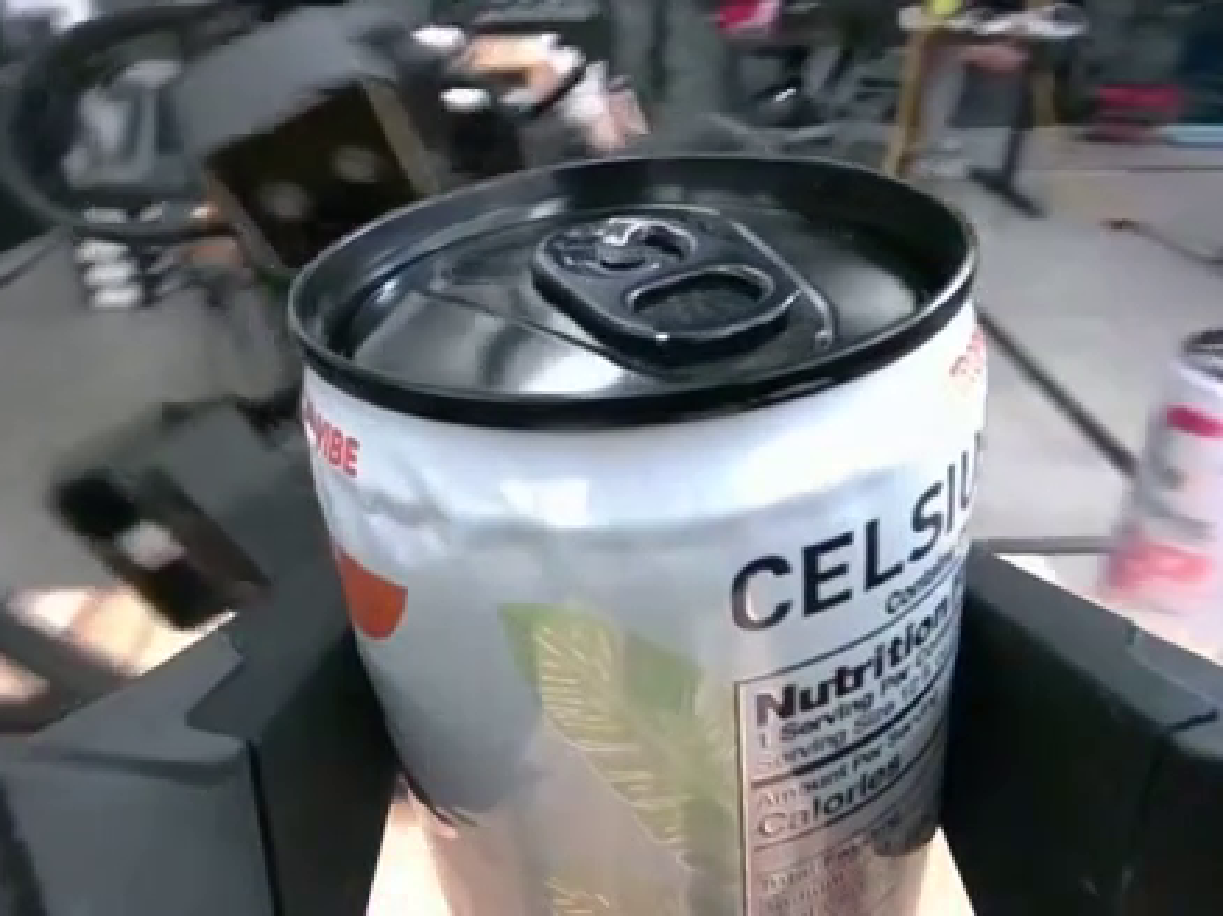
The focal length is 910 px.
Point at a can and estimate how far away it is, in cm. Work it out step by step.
Pixel: (646, 347)
Edges: (333, 536), (964, 536)
Size in the image = 964 - 333 = 631 px
Physical size ≈ 4.9 cm
Depth = focal length * physical size / size in the image = 910 * 4.9 / 631 = 7.1 cm
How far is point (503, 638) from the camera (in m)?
0.065
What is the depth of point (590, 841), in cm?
7.3
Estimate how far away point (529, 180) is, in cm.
9.0
